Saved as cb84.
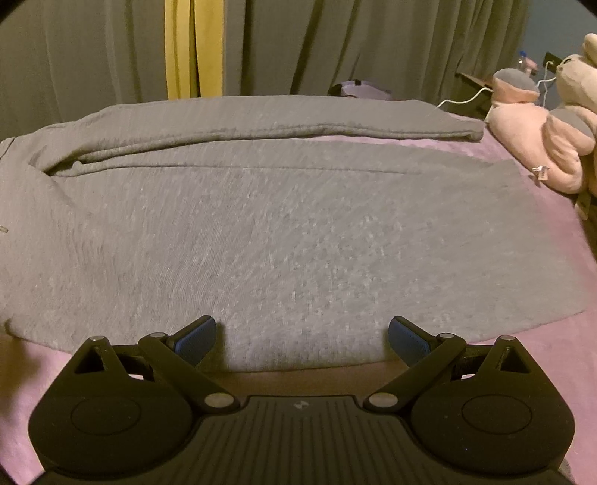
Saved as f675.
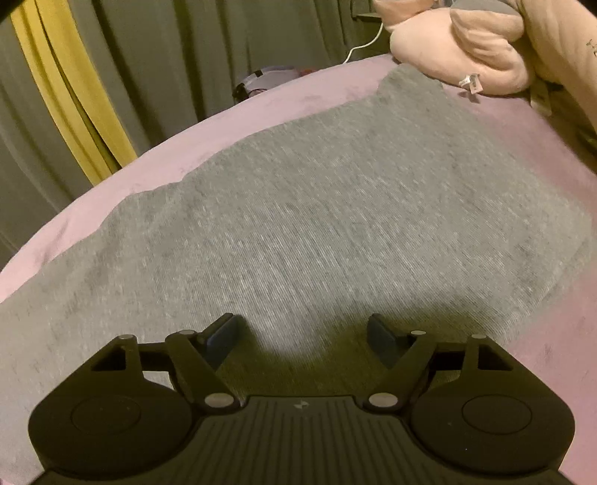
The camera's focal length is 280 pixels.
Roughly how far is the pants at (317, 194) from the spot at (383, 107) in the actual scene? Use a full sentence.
The Euclidean distance from the pants at (317, 194) to the spot at (383, 107) measures 5.9 inches.
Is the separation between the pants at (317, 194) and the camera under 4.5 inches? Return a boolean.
false
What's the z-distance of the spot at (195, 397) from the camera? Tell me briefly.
The depth at the spot at (195, 397) is 2.2 inches.
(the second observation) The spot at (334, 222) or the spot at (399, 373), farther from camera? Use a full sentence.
Of the spot at (334, 222) and the spot at (399, 373), the one with the larger depth is the spot at (334, 222).
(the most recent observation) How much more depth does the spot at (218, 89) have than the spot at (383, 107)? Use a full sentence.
Subtracting the depth of the spot at (383, 107) from that of the spot at (218, 89) gives 26.8 inches.
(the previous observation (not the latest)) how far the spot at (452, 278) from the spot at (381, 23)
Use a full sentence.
The distance separating the spot at (452, 278) and the spot at (381, 23) is roughly 47.1 inches.
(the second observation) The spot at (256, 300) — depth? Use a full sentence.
Relative to the camera, the spot at (256, 300) sits at a depth of 6.2 inches.
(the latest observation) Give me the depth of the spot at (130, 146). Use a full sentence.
Along the camera's viewing axis, the spot at (130, 146) is 34.1 inches out.
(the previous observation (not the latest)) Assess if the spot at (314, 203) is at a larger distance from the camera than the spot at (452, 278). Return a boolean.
true
